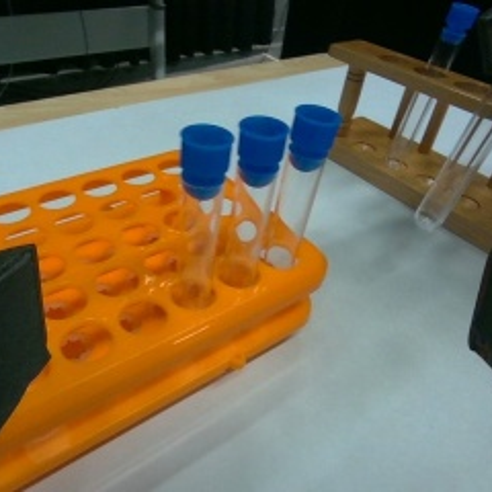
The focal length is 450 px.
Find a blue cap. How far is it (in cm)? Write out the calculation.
Pixel: (208, 140)
Edge pixels: (207, 126), (207, 197)
Size in pixels = 197 − 126 = 71 px
Actual size ≈ 2.2 cm
Distance = focal length × actual size ÷ size in pixels = 450 × 2.2 ÷ 71 = 13.9 cm
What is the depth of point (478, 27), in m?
0.166
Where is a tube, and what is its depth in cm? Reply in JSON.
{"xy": [261, 128], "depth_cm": 14.6}
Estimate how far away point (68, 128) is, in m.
0.384
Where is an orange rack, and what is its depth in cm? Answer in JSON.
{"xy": [140, 349], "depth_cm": 15.5}
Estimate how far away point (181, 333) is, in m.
0.162
